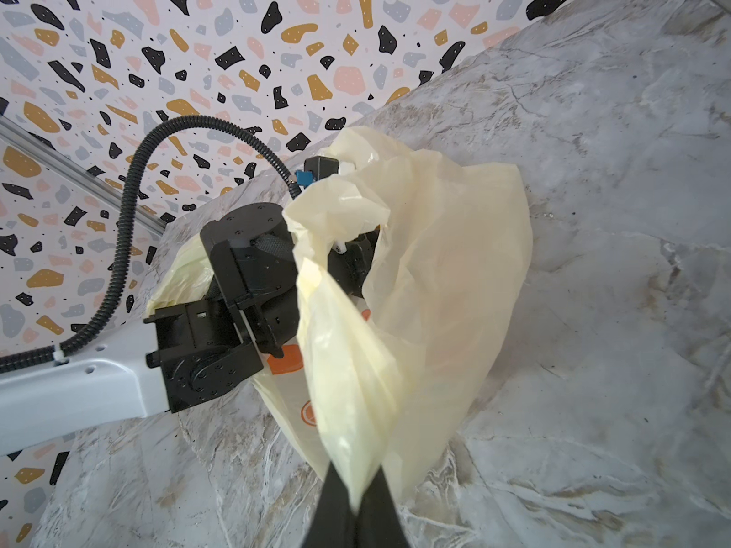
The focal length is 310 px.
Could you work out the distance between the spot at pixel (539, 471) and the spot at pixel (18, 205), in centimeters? 102.5 cm
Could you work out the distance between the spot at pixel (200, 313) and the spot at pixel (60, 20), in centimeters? 62.7 cm
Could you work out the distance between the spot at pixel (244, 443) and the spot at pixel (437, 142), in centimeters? 47.9 cm
